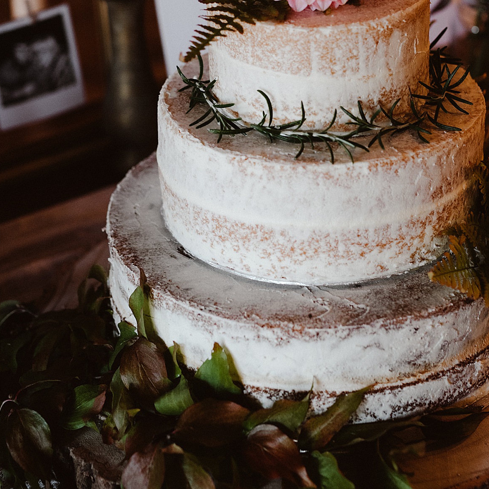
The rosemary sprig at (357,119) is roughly 3.6 cm across.
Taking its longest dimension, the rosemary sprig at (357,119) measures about 18.4 cm.
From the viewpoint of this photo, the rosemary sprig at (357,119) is 85.9 cm away.
